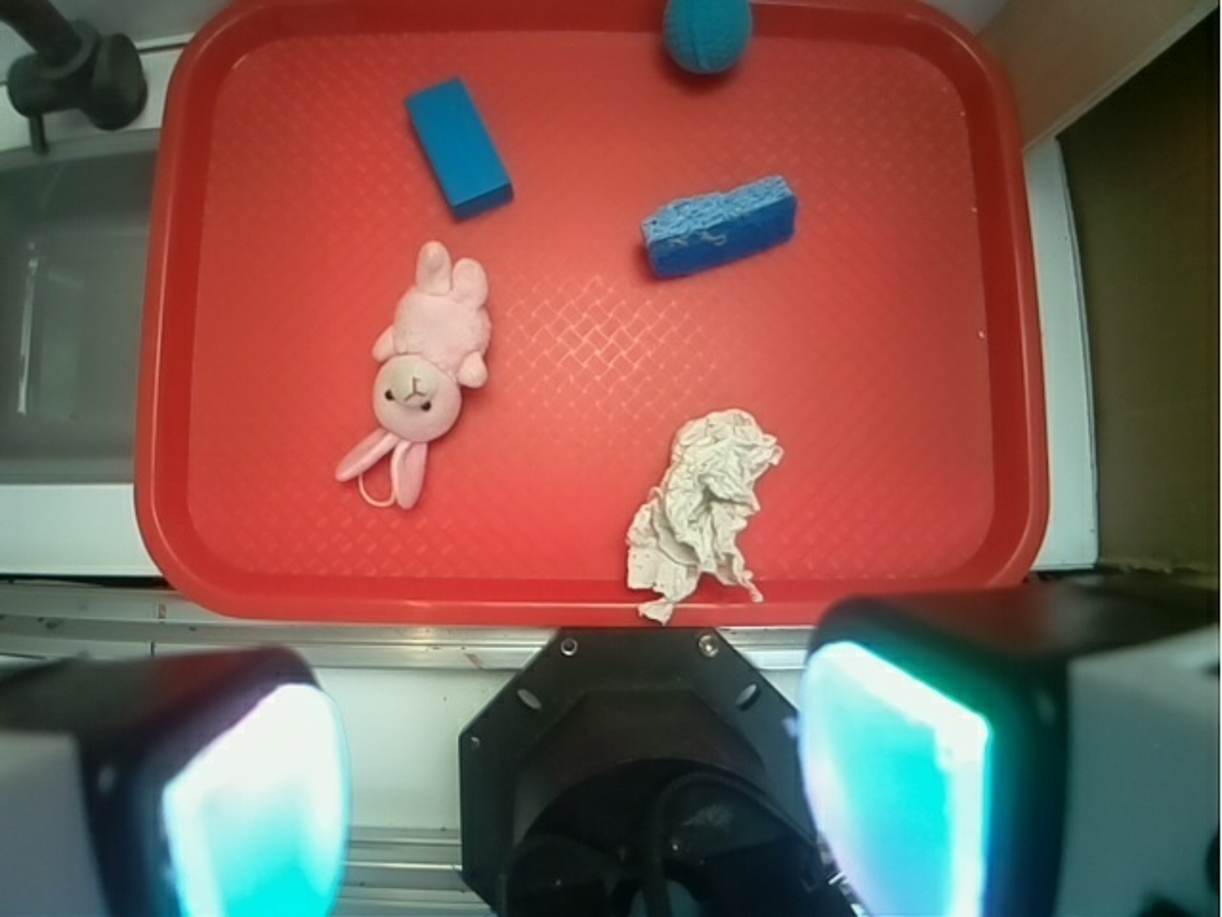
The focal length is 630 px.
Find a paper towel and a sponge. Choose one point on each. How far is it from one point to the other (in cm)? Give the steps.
Paper towel: at (705, 505), depth ~ 26.4 cm
Sponge: at (720, 228), depth ~ 27.4 cm
Difference across the image ~ 12.1 cm
Depth difference = 27.4 - 26.4 = 1.0 cm
Distance = sqrt(difference across the image**2 + depth difference**2) = sqrt(12.1**2 + 1.0**2) = 12.1 cm
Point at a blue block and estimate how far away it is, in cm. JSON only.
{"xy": [461, 146], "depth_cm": 28.1}
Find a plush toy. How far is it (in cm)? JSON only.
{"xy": [424, 373], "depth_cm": 25.8}
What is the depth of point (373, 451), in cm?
27.4
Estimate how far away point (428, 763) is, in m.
0.28
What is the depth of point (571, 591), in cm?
27.9
